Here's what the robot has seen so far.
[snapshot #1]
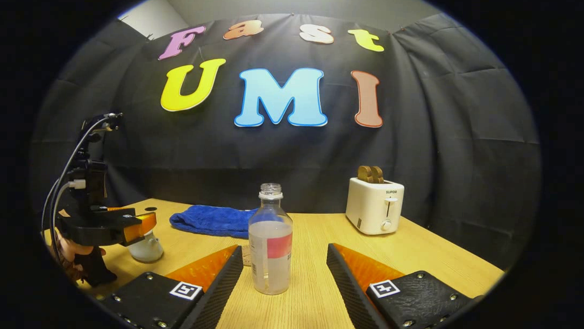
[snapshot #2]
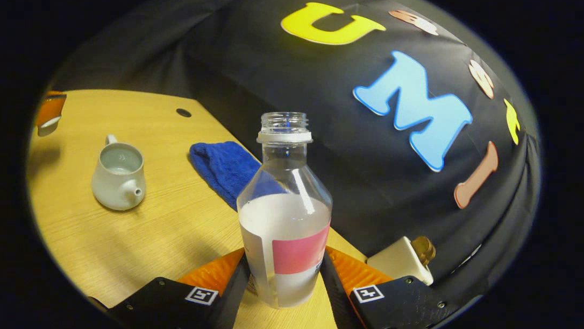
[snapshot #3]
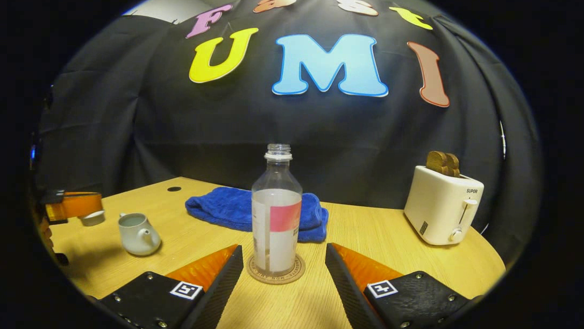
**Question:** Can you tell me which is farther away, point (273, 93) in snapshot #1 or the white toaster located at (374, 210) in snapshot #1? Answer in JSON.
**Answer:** {"value": "point (273, 93) in snapshot #1"}

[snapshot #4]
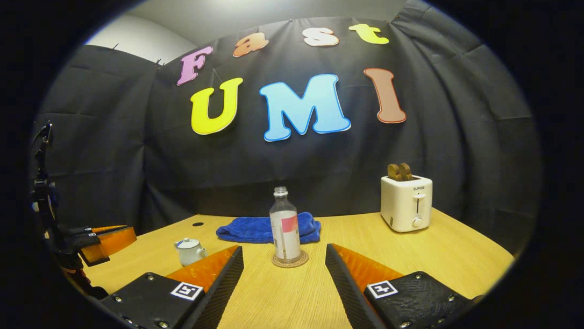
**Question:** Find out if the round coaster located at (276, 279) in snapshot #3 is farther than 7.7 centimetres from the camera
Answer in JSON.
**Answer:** {"value": true}

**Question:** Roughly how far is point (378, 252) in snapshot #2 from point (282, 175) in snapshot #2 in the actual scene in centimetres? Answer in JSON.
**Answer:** {"value_cm": 51}

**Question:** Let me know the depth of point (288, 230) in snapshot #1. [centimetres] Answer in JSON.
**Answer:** {"value_cm": 18}

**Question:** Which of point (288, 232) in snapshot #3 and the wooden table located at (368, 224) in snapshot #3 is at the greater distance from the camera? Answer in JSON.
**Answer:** {"value": "wooden table located at (368, 224) in snapshot #3"}

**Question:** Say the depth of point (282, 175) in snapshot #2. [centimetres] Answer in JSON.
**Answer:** {"value_cm": 9}

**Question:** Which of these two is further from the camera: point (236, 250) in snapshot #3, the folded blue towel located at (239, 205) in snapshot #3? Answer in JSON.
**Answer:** {"value": "folded blue towel located at (239, 205) in snapshot #3"}

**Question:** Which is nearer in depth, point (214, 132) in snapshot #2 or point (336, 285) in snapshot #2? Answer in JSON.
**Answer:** {"value": "point (336, 285) in snapshot #2"}

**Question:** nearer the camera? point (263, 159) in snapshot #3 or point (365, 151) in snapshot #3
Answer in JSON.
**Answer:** {"value": "point (365, 151) in snapshot #3"}

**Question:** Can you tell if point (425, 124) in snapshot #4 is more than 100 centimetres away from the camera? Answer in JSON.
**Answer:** {"value": false}

